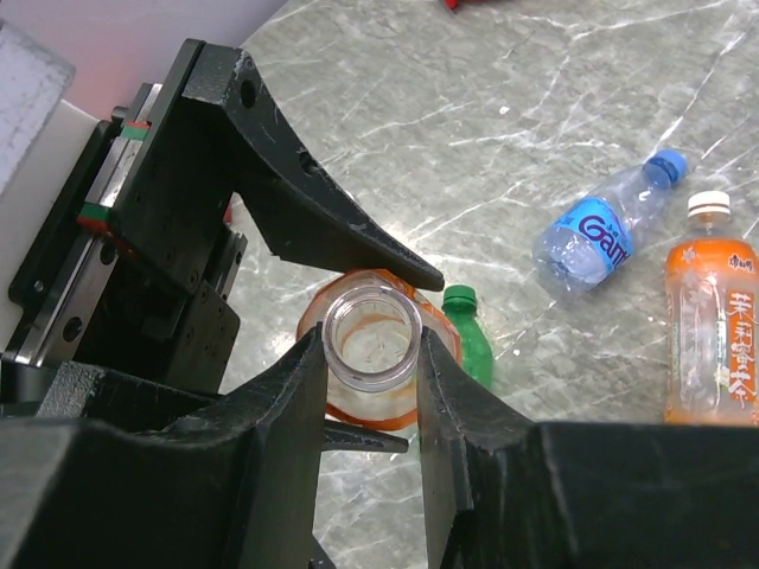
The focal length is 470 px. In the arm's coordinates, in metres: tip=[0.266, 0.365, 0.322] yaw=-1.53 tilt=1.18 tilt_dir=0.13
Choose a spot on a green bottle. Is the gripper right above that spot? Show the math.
Green bottle: at (459, 299)
Going straight down, the gripper lands at: (371, 339)
Error right in the image: about 0.006 m
Error up in the image: about 0.083 m
Image right, in the arm's axes = (cos(yaw), sin(yaw)) = (cos(-1.53), sin(-1.53)) = (0.041, -0.999)
Image up, in the arm's axes = (-sin(yaw), cos(yaw)) = (0.999, 0.041)
Move = error right * image right + error up * image up = 0.006 * (0.041, -0.999) + 0.083 * (0.999, 0.041) = (0.083, -0.003) m
Goal = tip + move = (0.266, 0.365) + (0.083, -0.003) = (0.349, 0.362) m
Distance to move = sqrt(0.083^2 + (-0.003)^2) = 0.083 m
Lined up (within 0.02 m)? 0.083 >= 0.02, so no
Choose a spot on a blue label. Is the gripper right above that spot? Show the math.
Blue label: at (591, 218)
Going straight down, the gripper lands at: (371, 339)
Error right in the image: about 0.119 m
Error up in the image: about 0.134 m
Image right, in the arm's axes = (cos(yaw), sin(yaw)) = (cos(-1.53), sin(-1.53)) = (0.041, -0.999)
Image up, in the arm's axes = (-sin(yaw), cos(yaw)) = (0.999, 0.041)
Move = error right * image right + error up * image up = 0.119 * (0.041, -0.999) + 0.134 * (0.999, 0.041) = (0.139, -0.113) m
Goal = tip + move = (0.266, 0.365) + (0.139, -0.113) = (0.405, 0.252) m
Distance to move = sqrt(0.139^2 + (-0.113)^2) = 0.179 m
Lined up (within 0.02 m)? 0.179 >= 0.02, so no
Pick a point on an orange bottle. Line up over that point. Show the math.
Orange bottle: at (713, 267)
Going straight down, the gripper lands at: (371, 339)
Error right in the image: about 0.205 m
Error up in the image: about 0.090 m
Image right, in the arm's axes = (cos(yaw), sin(yaw)) = (cos(-1.53), sin(-1.53)) = (0.041, -0.999)
Image up, in the arm's axes = (-sin(yaw), cos(yaw)) = (0.999, 0.041)
Move = error right * image right + error up * image up = 0.205 * (0.041, -0.999) + 0.090 * (0.999, 0.041) = (0.098, -0.201) m
Goal = tip + move = (0.266, 0.365) + (0.098, -0.201) = (0.364, 0.164) m
Distance to move = sqrt(0.098^2 + (-0.201)^2) = 0.224 m
Lined up to begin with (within 0.02 m)? 0.224 >= 0.02, so no
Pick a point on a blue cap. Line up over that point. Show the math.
Blue cap: at (670, 160)
Going straight down, the gripper lands at: (371, 339)
Error right in the image: about 0.199 m
Error up in the image: about 0.199 m
Image right, in the arm's axes = (cos(yaw), sin(yaw)) = (cos(-1.53), sin(-1.53)) = (0.041, -0.999)
Image up, in the arm's axes = (-sin(yaw), cos(yaw)) = (0.999, 0.041)
Move = error right * image right + error up * image up = 0.199 * (0.041, -0.999) + 0.199 * (0.999, 0.041) = (0.207, -0.191) m
Goal = tip + move = (0.266, 0.365) + (0.207, -0.191) = (0.473, 0.174) m
Distance to move = sqrt(0.207^2 + (-0.191)^2) = 0.282 m
Lined up to begin with (within 0.02 m)? 0.282 >= 0.02, so no
